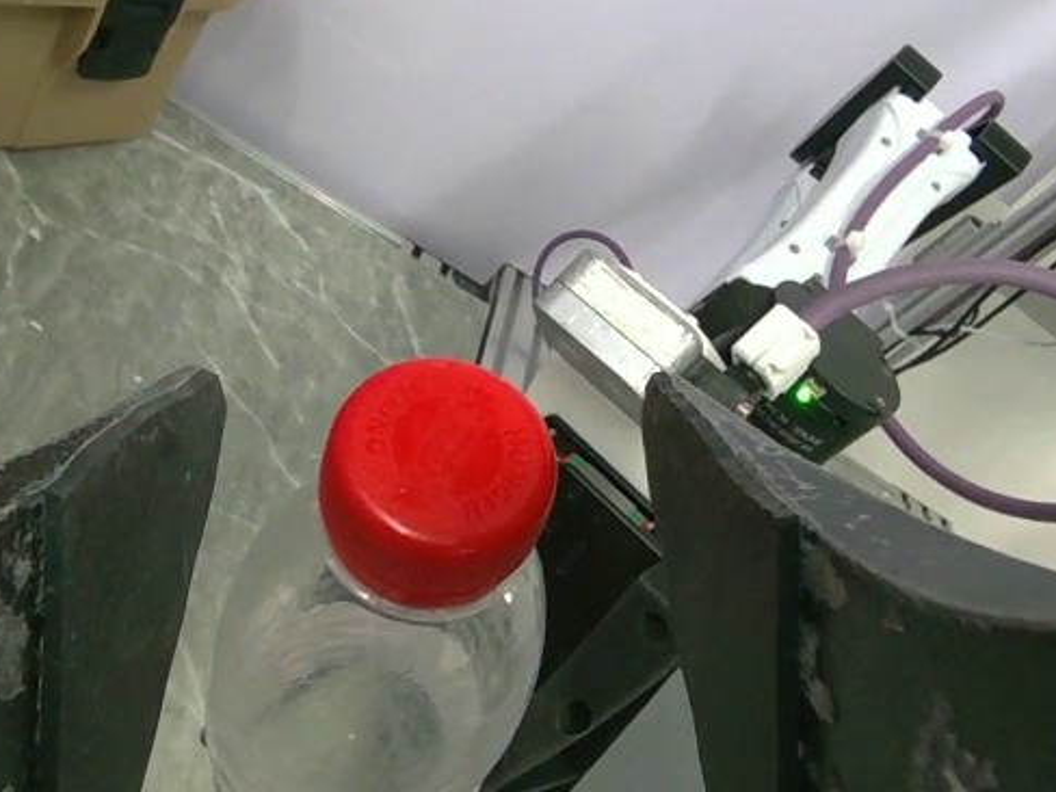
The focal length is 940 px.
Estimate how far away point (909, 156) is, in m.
0.472
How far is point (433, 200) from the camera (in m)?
0.835
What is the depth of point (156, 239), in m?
0.654
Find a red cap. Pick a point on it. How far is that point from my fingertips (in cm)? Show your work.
Where the fingertips would meet: at (428, 388), depth ≈ 14.9 cm
Red cap: at (440, 462), depth ≈ 12.8 cm
Forward = object depth - fingertip depth = 12.8 - 14.9 = -2.1 cm
Right of the fingertips ≈ 0.2 cm
Down from the fingertips ≈ 0.8 cm
Straight-line distance = √(forward² + right² + down²) = √((-2.1)² + 0.2² + 0.8²) = 2.3 cm
